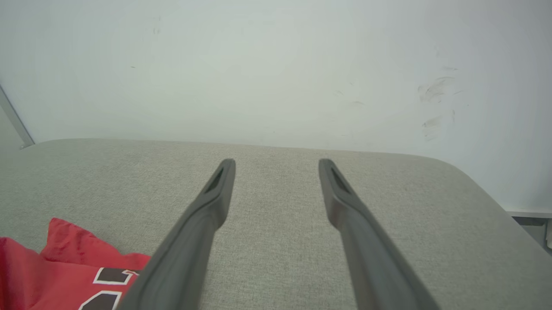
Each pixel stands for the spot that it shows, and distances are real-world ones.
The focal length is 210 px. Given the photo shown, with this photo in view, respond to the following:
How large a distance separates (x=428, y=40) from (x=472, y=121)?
25.8cm

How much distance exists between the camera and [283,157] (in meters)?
0.448

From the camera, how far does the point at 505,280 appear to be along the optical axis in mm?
220

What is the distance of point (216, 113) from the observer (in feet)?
2.121

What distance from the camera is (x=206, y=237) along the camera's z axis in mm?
71

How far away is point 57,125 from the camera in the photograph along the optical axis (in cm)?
75.7

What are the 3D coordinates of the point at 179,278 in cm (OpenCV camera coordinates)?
(-2.6, 3.4, 5.6)

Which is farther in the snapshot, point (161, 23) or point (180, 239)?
point (161, 23)

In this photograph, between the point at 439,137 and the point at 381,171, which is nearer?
the point at 381,171

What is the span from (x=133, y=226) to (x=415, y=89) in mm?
670

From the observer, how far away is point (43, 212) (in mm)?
301

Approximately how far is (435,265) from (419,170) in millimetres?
220

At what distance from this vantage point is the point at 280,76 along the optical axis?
0.573m

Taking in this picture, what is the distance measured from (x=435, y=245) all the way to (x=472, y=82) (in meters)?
0.485

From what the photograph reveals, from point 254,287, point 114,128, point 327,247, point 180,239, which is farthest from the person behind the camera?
point 114,128

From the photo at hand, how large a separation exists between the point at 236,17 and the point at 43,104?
790 mm

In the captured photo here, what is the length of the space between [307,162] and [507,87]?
557mm

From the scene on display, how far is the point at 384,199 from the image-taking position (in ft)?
1.084

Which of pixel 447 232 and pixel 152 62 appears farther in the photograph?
pixel 152 62

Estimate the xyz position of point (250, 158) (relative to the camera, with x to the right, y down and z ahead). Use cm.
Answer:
(-5.1, 1.2, 44.1)

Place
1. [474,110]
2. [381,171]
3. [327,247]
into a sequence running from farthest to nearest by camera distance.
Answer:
[474,110], [381,171], [327,247]

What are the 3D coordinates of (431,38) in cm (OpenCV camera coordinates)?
(36.9, -26.9, 48.3)

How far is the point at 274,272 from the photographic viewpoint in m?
0.229
